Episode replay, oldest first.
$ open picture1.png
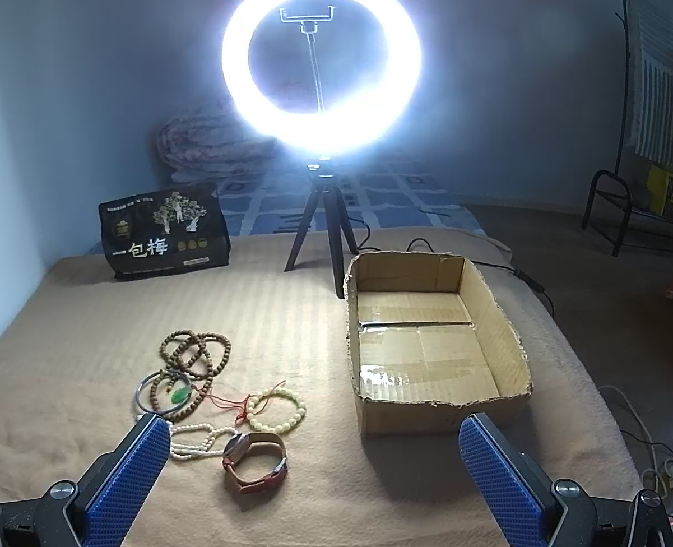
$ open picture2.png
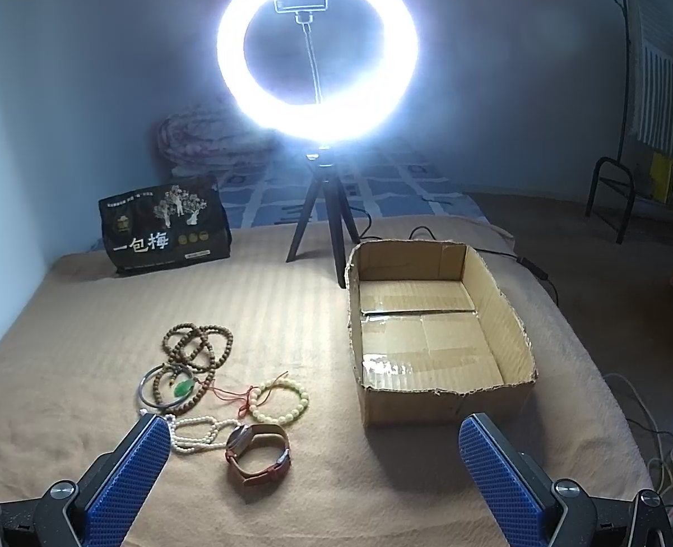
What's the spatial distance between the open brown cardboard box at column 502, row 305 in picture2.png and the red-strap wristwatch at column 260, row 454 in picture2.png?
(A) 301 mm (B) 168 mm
A
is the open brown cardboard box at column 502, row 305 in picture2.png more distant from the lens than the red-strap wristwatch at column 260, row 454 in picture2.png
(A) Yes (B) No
A
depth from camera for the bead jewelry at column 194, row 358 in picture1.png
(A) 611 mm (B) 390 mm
B
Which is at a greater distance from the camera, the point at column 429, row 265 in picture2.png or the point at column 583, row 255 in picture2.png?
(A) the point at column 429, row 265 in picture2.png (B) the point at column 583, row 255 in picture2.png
B
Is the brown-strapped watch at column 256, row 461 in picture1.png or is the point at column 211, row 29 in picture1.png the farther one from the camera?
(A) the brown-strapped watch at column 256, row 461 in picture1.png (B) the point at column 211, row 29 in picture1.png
B
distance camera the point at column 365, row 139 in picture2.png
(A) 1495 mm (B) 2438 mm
A
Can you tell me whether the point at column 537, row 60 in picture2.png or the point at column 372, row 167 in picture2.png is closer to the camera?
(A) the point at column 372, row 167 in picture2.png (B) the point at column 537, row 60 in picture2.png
A
